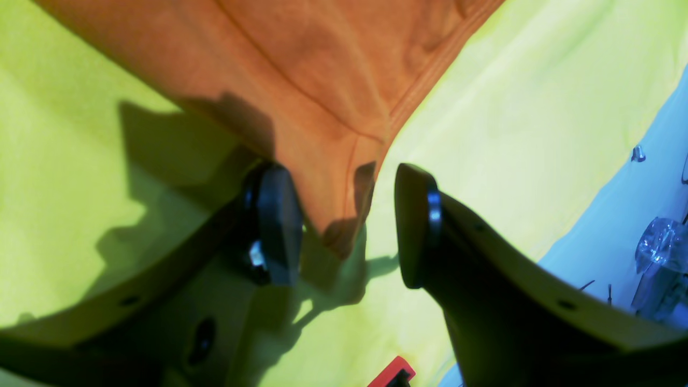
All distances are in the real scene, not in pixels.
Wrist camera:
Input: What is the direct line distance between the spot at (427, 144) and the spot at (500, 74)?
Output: 6 centimetres
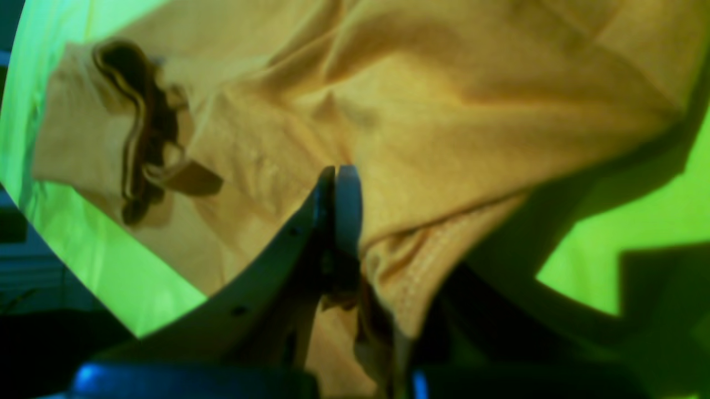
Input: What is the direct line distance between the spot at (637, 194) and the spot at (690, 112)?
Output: 2 centimetres
